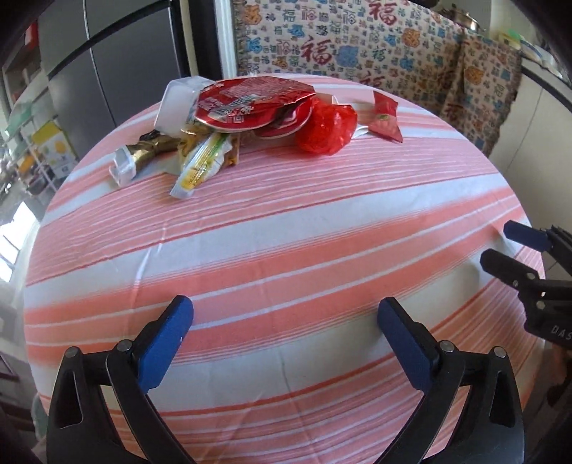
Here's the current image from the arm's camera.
From the spot at pixel <169, 66>, how far is the spot at pixel <285, 196> (cm)? Number only.
78.7

Locate a pink striped cloth with one point.
<286, 232>

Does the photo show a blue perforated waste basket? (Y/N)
N

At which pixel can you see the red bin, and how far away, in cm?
no red bin in view

Measure the spot at pixel <375, 303> to the yellow-green wrapper located at <202, 162>, straight line. Use cm. Number only.
13.3

